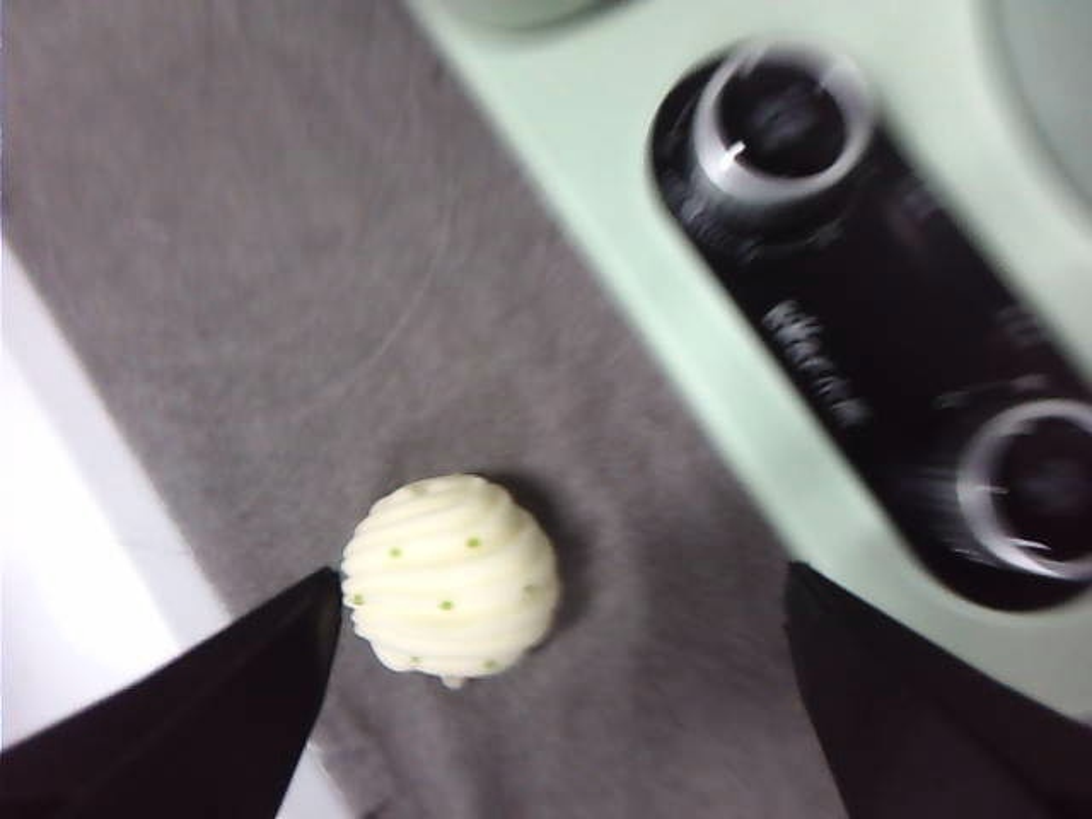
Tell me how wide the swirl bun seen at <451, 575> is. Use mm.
53 mm
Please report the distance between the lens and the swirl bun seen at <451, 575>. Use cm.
19.1 cm
